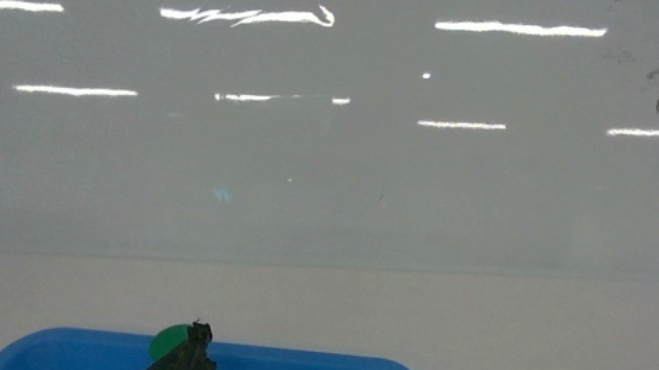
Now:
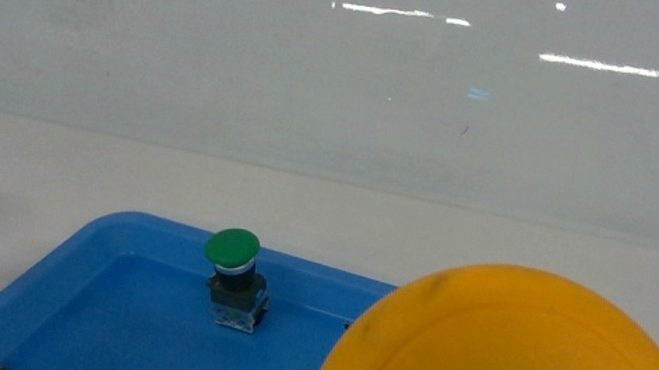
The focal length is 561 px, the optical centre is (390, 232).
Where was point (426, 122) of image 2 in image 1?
[342, 194]
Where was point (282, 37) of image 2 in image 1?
[188, 131]
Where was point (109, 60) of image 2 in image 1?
[0, 176]
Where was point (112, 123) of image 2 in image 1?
[8, 241]
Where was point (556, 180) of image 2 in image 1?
[472, 230]
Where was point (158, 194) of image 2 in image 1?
[74, 307]
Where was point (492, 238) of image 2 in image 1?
[424, 293]
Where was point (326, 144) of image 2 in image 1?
[245, 229]
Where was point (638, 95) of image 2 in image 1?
[529, 144]
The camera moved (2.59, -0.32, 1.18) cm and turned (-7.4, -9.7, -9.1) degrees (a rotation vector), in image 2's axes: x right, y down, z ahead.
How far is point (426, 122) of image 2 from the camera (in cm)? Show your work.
Same point in image 1: (342, 194)
Lens distortion: small
Corrected for the turn = (342, 194) rotated by (7.4, 9.7, 9.1) degrees = (450, 121)
Disparity in x = 450 − 426 = 24 px
Pixels from centre = 450 − 390 = 60 px
Depth = (focal length × move right − pixels from centre × move ahead) / disparity = (561 × 2.59 − 60 × 1.18) / 24 = (1452.99 − 70.8) / 24 = 1382.19 / 24 = 57.6 cm
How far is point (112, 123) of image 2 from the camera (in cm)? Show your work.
Same point in image 1: (8, 241)
Lens distortion: small
Corrected for the turn = (8, 241) rotated by (7.4, 9.7, 9.1) degrees = (138, 122)
Disparity in x = 138 − 112 = 26 px
Pixels from centre = 138 − 390 = -252 px
Depth = (focal length × move right − pixels from centre × move ahead) / disparity = (561 × 2.59 − (-252) × 1.18) / 26 = (1452.99 − (-297.36)) / 26 = 1750.35 / 26 = 67.3 cm
